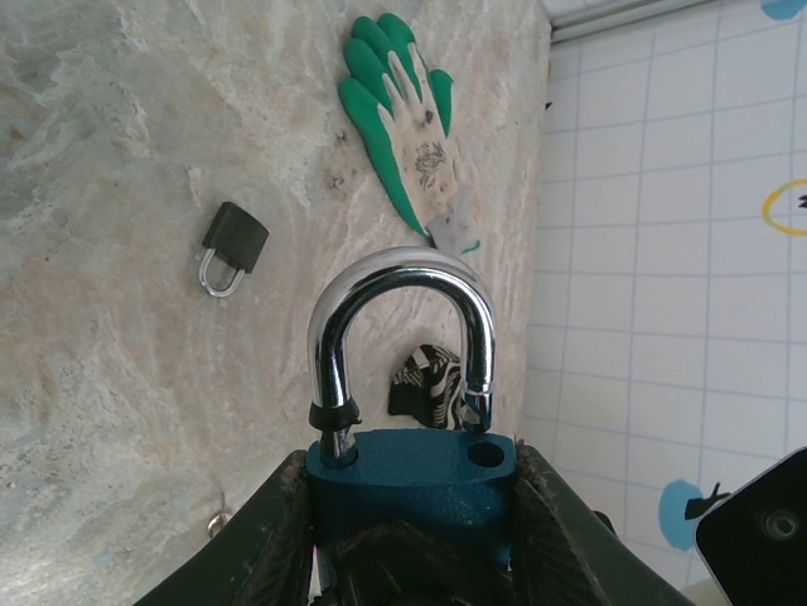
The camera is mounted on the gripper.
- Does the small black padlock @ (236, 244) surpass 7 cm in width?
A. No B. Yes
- A. No
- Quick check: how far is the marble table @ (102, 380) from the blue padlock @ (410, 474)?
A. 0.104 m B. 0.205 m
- B. 0.205 m
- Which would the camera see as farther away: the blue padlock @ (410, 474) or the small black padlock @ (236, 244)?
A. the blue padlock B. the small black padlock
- B. the small black padlock
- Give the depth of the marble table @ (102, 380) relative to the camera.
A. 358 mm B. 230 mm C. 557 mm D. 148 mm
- B. 230 mm
